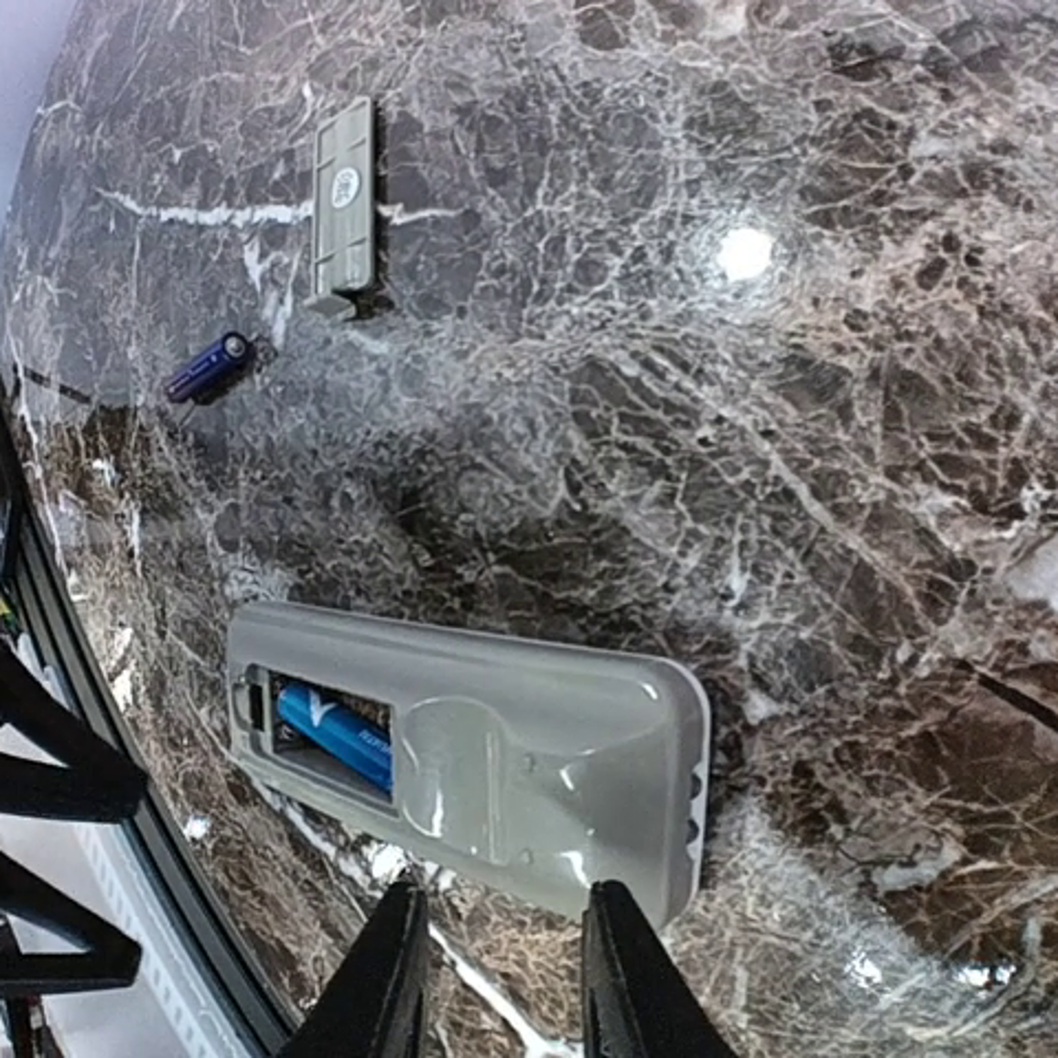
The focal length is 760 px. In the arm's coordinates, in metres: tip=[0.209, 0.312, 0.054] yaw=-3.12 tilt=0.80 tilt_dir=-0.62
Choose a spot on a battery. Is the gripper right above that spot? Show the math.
Battery: pixel (214, 369)
Spot straight below the gripper: (603, 857)
Gap right in the picture ≈ -0.145 m
Gap up in the picture ≈ 0.101 m
Picture right, in the arm's axes = (cos(yaw), sin(yaw)) = (cos(-3.12), sin(-3.12)) = (-1.000, -0.022)
Picture up, in the arm's axes = (-sin(yaw), cos(yaw)) = (0.022, -1.000)
Move = gap right · picture right + gap up · picture up = -0.145 · (-1.000, -0.022) + 0.101 · (0.022, -1.000) = (0.147, -0.098) m
New position = tip + move = (0.209, 0.312) + (0.147, -0.098) = (0.356, 0.214) m
Distance to move = √(0.147² + (-0.098)²) = 0.177 m
Lined up (within 0.02 m)? 0.177 ≥ 0.02, so no
